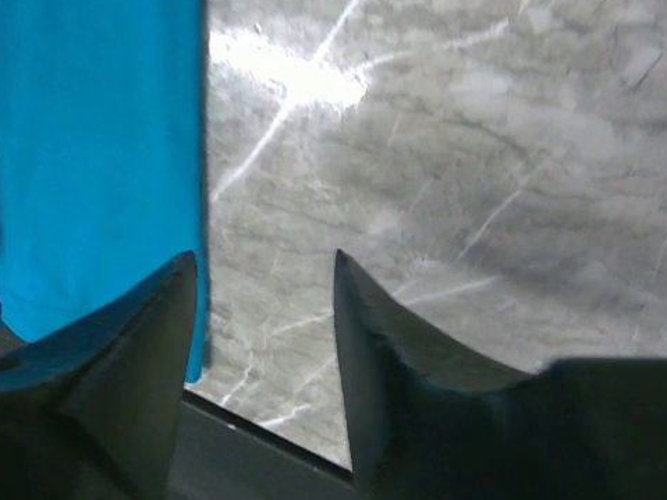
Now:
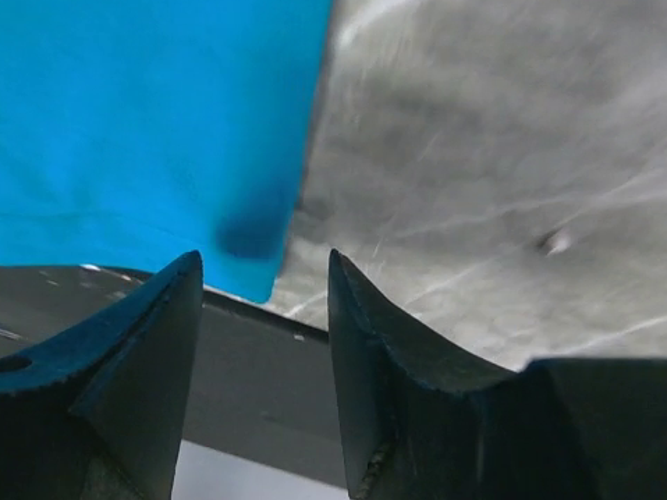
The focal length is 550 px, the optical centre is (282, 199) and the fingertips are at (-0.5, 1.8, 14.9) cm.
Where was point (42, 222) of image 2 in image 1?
[61, 311]
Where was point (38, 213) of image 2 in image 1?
[59, 306]
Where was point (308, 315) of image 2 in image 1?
[235, 405]
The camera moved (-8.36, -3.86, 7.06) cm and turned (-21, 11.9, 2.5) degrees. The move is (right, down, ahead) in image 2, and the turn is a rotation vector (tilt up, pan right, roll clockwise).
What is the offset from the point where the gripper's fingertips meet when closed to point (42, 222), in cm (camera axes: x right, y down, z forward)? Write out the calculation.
Match in image 1: (61, 311)
Lens distortion: small
With the camera's turn undone = (61, 311) rotated by (21, -11.9, -2.5) degrees = (-82, 121)
Parallax in x = -82 - 42 = -124 px
Pixels from centre = -82 - 282 = -364 px
Depth = (focal length · move right - pixels from centre · move ahead) / parallax = (550 · (-8.36) - (-364) · 7.06) / (-124) = (-4598 - (-2569.84)) / (-124) = -2028.16 / (-124) = 16.4 cm
Right of the camera = (x - centre x) · depth / focal length = (42 - 282) · 16.4 / 550 = -7.2 cm
Down from the camera = (y - centre y) · depth / focal length = (222 - 199) · 16.4 / 550 = 0.7 cm
Offset = (right, down, depth) - fingertips = (-7.2, 0.7, 16.4) - (-0.5, 1.8, 14.9) = (-6.7, -1.1, 1.5) cm
Would the fingertips close on that exact spot? no
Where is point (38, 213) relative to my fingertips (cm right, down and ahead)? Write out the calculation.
Match in image 1: (59, 306)
Lens distortion: small
With the camera's turn undone = (59, 306) rotated by (21, -11.9, -2.5) degrees = (-86, 115)
Parallax in x = -86 - 38 = -124 px
Pixels from centre = -86 - 282 = -368 px
Depth = (focal length · move right - pixels from centre · move ahead) / parallax = (550 · (-8.36) - (-368) · 7.06) / (-124) = (-4598 - (-2598.08)) / (-124) = -1999.92 / (-124) = 16.1 cm
Right of the camera = (x - centre x) · depth / focal length = (38 - 282) · 16.1 / 550 = -7.1 cm
Down from the camera = (y - centre y) · depth / focal length = (213 - 199) · 16.1 / 550 = 0.4 cm
Offset = (right, down, depth) - fingertips = (-7.1, 0.4, 16.1) - (-0.5, 1.8, 14.9) = (-6.6, -1.4, 1.2) cm
Would the fingertips close on that exact spot? no
